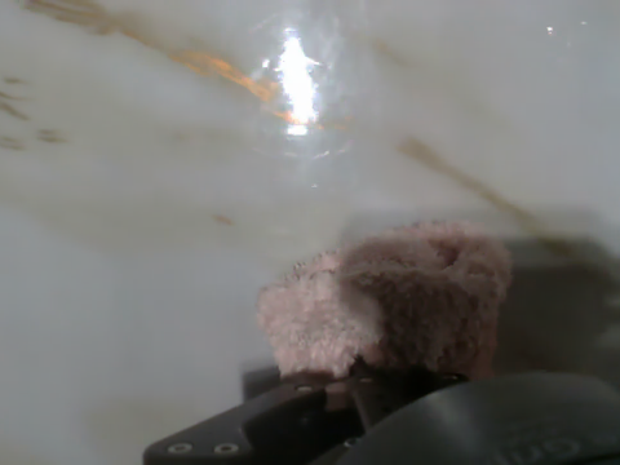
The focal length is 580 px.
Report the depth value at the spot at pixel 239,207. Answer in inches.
8.6in.

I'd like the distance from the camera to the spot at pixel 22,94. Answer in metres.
0.216m.

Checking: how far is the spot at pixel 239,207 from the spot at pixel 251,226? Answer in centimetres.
0.9cm.

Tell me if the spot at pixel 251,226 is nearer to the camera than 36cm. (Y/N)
Y.

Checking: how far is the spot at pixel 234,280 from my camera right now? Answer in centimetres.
22.2cm.

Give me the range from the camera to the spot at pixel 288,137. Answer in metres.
0.216m.

